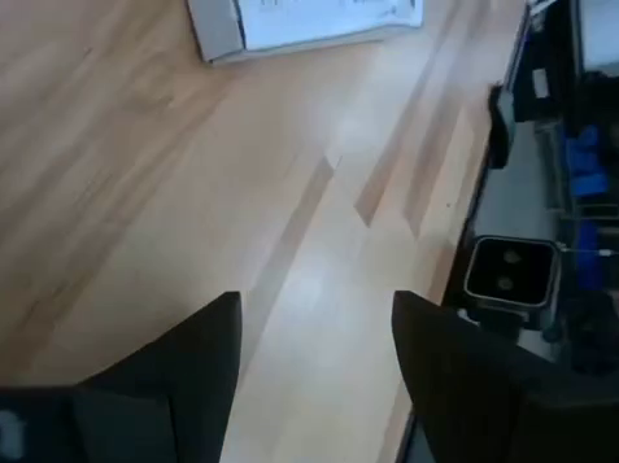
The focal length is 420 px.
In the gripper's forward direction, the gap from the tips to the box at column 306, row 26 measures 3.4 centimetres.
Aligning the claw with the box at column 306, row 26 in the gripper frame takes 0.4 centimetres to the left and 7.1 centimetres up.
